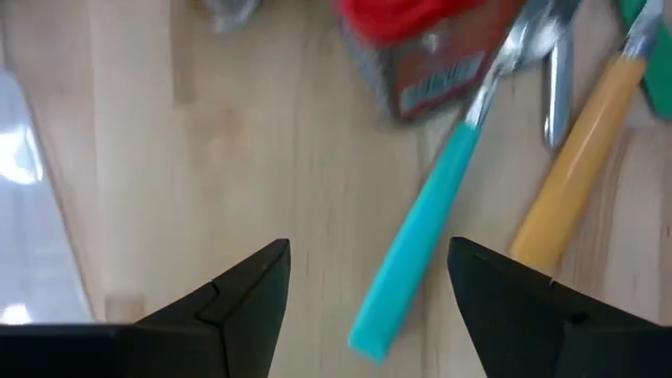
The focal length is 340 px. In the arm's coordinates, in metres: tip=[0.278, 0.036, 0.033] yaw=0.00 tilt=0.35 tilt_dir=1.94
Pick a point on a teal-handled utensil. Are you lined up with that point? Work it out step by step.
Teal-handled utensil: pixel (415, 244)
Going straight down, the gripper lands at: (375, 230)
Offset right in the picture ≈ 0.018 m
Offset up in the picture ≈ -0.004 m
Picture right, in the arm's axes = (cos(yaw), sin(yaw)) = (cos(0.00), sin(0.00)) = (1.000, 0.000)
Picture up, in the arm's axes = (-sin(yaw), cos(yaw)) = (0.000, 1.000)
Move = offset right × picture right + offset up × picture up = 0.018 × (1.000, 0.000) + (-0.004) × (0.000, 1.000) = (0.018, -0.004) m
New position = tip + move = (0.278, 0.036) + (0.018, -0.004) = (0.296, 0.032) m
Length of the move = √(0.018² + (-0.004)²) = 0.018 m
Lined up (within 0.02 m)? 0.018 < 0.02, so yes
